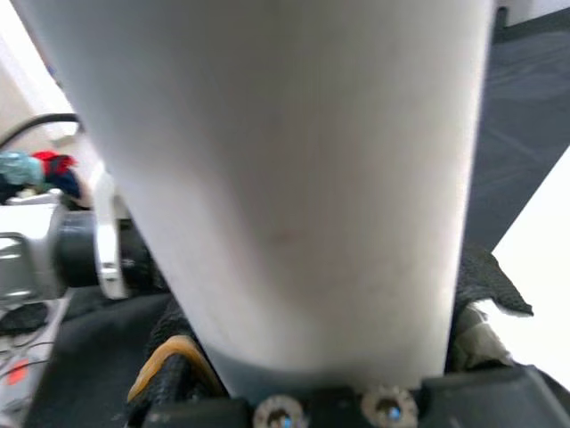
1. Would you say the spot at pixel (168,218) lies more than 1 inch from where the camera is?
Yep.
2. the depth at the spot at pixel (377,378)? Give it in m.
Depth: 0.070 meters.
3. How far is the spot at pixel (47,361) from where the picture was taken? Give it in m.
Roughly 0.211 meters from the viewpoint.
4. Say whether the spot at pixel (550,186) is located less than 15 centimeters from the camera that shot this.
Nope.
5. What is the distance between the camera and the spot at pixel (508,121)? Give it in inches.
Maybe 17.9 inches.
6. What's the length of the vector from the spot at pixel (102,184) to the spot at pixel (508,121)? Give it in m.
Straight line: 0.468 meters.
